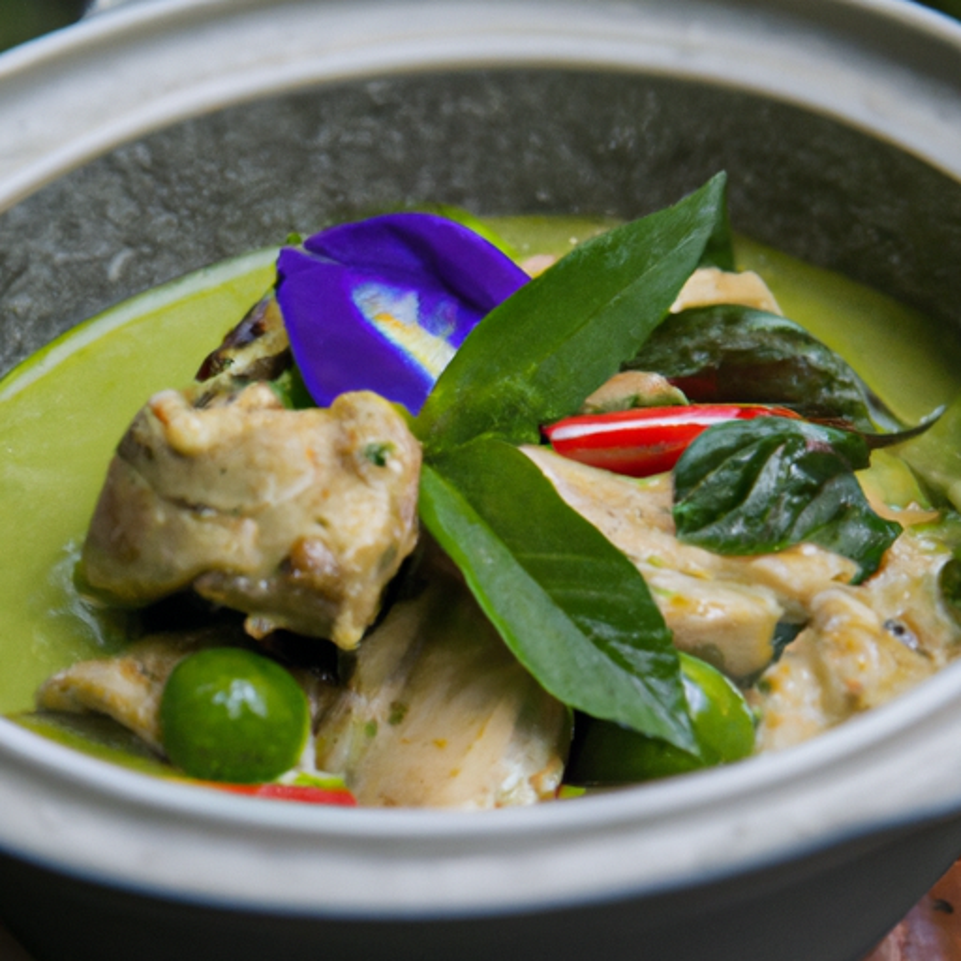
Measured from the camera, the basil sprig at (x=522, y=507) is 22.3 cm away.
The flower petal appears at a camera distance of 27.2 cm.
The z-distance from the camera to the cooked chicken piece at (x=259, y=511) is 22.3 cm.
The camera sees the red chili pepper at (x=644, y=434) at a depth of 25.3 cm.
Seen from the camera, point (x=513, y=761) lies at a depth of 22.3 cm.
The real-world distance between point (x=226, y=532) and the flower petal at (x=387, y=303) is approximately 6.3 cm.
